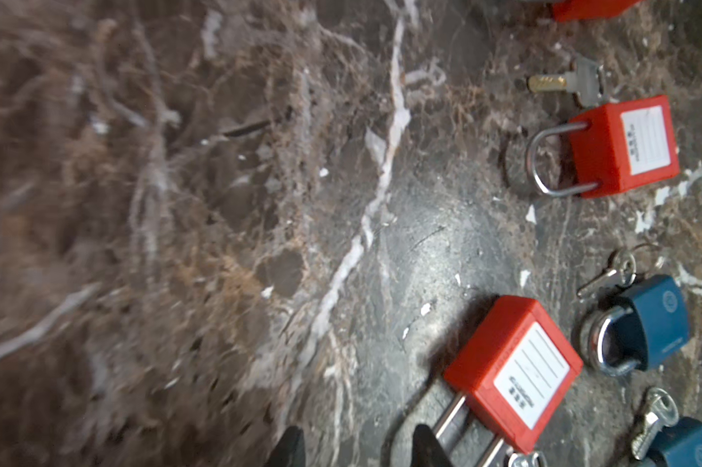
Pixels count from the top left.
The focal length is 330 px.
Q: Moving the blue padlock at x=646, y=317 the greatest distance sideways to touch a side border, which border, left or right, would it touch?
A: Left.
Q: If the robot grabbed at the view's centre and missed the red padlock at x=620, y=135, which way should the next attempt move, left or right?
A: Right.
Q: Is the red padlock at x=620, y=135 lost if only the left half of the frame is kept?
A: Yes.
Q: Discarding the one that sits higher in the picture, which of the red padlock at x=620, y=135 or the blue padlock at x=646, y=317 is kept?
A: The blue padlock.
